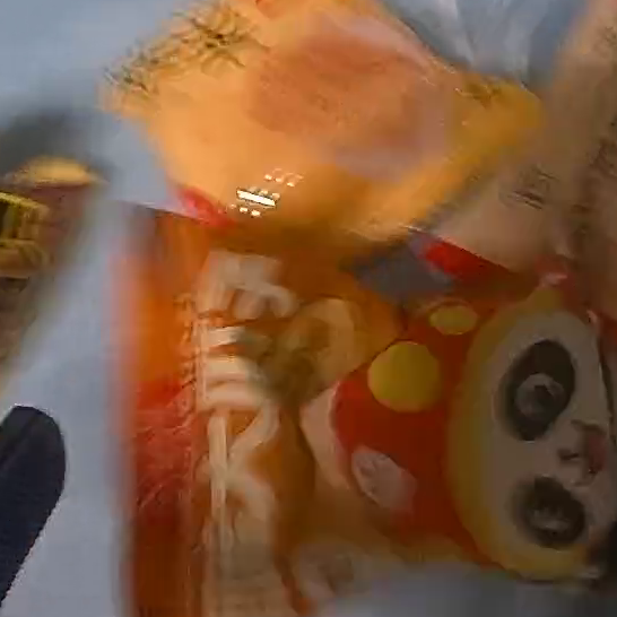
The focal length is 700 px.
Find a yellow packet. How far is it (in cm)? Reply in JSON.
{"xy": [287, 101], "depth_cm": 14.5}
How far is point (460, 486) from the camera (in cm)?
8.7
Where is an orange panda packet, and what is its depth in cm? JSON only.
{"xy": [319, 437], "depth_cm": 9.8}
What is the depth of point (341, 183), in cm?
14.0
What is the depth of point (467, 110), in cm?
14.0
